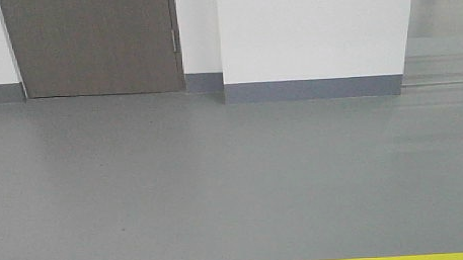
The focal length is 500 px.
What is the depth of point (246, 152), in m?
2.220
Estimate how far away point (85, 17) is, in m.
2.738
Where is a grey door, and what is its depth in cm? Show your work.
Location: (87, 38)
Endpoints: (11, 41), (178, 34)
Size in pixels = √((178 − 11)² + (41 − 34)²) = 167 px
Physical size ≈ 92.5 cm
Distance = focal length × physical size ÷ size in pixels = 500 × 92.5 ÷ 167 = 276.9 cm
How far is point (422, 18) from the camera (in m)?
2.695
